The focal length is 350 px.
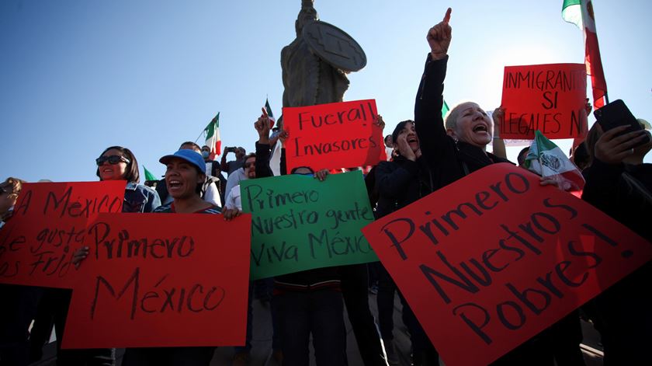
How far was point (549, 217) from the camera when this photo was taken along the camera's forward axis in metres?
1.53

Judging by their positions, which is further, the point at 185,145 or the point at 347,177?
the point at 185,145

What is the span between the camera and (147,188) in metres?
2.96

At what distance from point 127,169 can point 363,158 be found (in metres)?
2.01

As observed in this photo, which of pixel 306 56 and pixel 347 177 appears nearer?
pixel 347 177

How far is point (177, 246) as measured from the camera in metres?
1.92

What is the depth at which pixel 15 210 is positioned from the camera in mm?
2475

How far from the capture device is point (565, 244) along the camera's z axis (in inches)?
57.1

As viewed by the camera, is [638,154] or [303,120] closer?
[638,154]

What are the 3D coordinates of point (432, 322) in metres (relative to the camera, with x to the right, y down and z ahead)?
(0.43, 0.57, 1.41)

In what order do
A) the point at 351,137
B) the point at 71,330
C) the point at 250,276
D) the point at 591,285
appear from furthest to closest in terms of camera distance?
the point at 351,137 > the point at 250,276 > the point at 71,330 > the point at 591,285

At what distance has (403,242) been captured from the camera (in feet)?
5.30

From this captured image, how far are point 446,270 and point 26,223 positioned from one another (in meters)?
2.77

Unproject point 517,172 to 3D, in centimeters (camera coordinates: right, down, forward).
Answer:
(94, -5, 170)

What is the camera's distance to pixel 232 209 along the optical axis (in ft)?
6.71

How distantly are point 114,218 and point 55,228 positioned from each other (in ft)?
2.61

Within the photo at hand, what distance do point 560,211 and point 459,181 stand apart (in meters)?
0.44

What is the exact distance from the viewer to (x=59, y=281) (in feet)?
7.15

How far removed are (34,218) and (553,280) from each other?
3.15 meters

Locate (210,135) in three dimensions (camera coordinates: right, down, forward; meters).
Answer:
(-3.31, -1.36, 9.98)

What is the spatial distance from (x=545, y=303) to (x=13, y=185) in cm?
391

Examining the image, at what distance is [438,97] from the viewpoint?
185 cm

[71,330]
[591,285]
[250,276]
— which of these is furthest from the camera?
[250,276]
